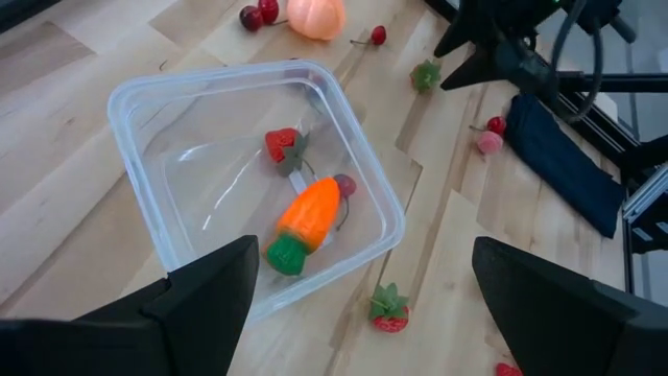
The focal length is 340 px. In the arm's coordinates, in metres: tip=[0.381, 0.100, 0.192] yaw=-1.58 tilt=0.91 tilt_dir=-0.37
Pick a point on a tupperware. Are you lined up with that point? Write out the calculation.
Tupperware: pixel (157, 225)
Where the gripper would land if it went straight down: (264, 310)
Gap right in the image ≈ -0.075 m
Gap up in the image ≈ 0.049 m
Image right, in the arm's axes = (cos(yaw), sin(yaw)) = (cos(-1.58), sin(-1.58)) = (-0.009, -1.000)
Image up, in the arm's axes = (-sin(yaw), cos(yaw)) = (1.000, -0.009)
Move = gap right × image right + gap up × image up = -0.075 × (-0.009, -1.000) + 0.049 × (1.000, -0.009) = (0.050, 0.075) m
Goal = tip + move = (0.381, 0.100) + (0.050, 0.075) = (0.431, 0.175) m
Length of the move = √(0.050² + 0.075²) = 0.090 m
Lined up (within 0.02 m)? 0.090 ≥ 0.02, so no
